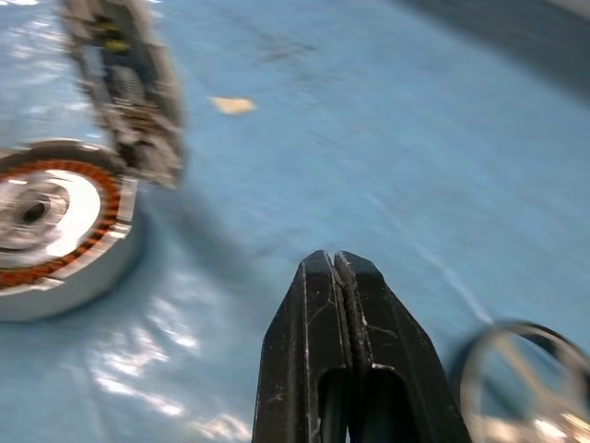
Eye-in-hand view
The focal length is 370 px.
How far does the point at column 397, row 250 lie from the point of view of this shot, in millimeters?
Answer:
212 mm
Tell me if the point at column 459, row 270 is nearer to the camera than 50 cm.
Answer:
Yes
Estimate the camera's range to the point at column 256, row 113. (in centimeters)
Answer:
27.6 cm
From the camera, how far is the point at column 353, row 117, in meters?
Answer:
0.287 m
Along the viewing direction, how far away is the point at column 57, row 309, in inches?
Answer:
6.5 in
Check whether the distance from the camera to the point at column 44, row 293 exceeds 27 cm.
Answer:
No
